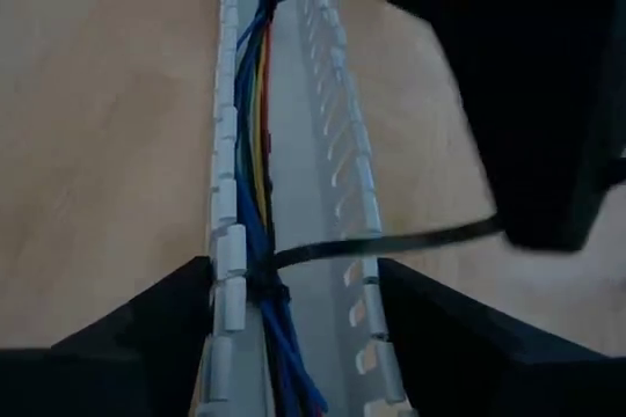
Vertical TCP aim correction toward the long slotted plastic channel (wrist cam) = up
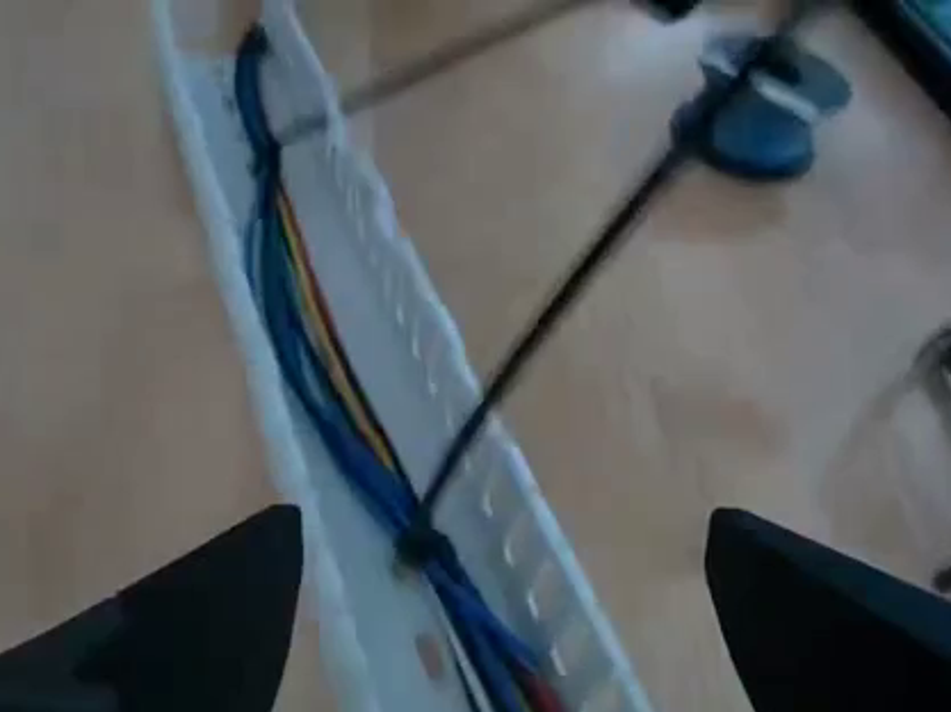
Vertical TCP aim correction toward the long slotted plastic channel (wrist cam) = down
